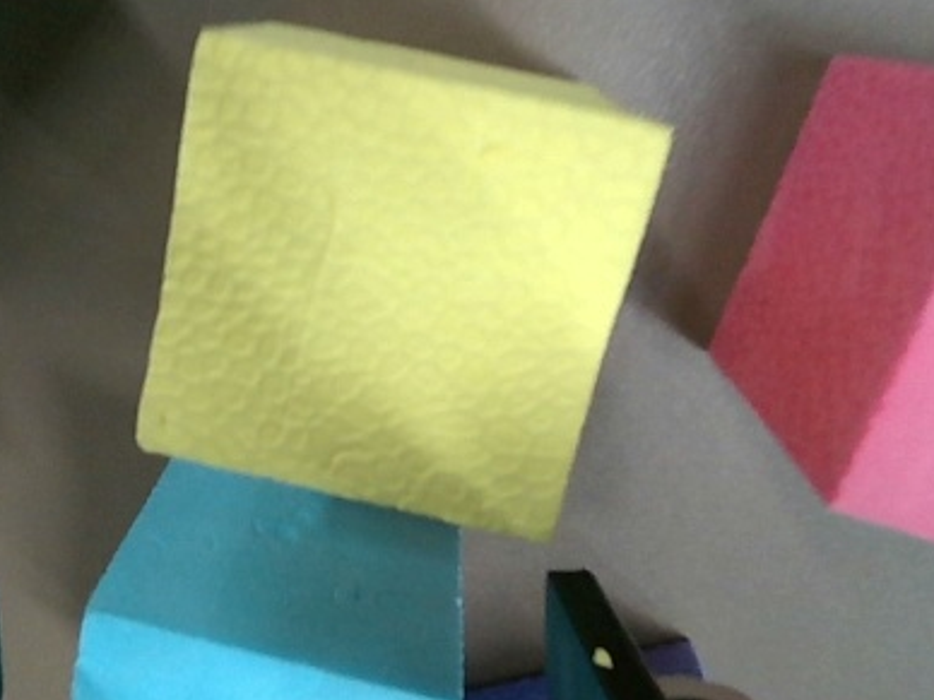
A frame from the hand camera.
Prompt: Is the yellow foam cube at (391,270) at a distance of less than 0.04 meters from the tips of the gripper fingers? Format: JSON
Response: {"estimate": false}

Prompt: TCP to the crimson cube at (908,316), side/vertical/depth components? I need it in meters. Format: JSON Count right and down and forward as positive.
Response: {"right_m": 0.086, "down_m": -0.055, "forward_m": -0.037}

